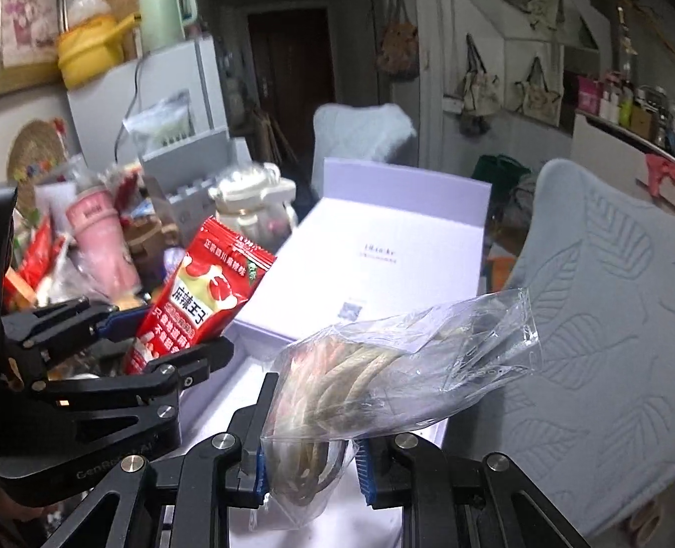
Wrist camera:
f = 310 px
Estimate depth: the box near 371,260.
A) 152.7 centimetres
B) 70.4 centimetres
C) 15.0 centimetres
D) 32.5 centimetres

D

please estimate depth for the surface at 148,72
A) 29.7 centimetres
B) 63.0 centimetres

B

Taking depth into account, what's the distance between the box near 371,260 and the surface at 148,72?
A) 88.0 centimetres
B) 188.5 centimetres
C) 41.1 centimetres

A

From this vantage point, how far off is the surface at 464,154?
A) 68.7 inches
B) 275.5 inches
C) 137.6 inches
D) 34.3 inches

A

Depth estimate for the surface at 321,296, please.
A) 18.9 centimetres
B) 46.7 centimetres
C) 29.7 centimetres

C

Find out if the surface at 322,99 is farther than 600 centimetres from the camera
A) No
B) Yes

A

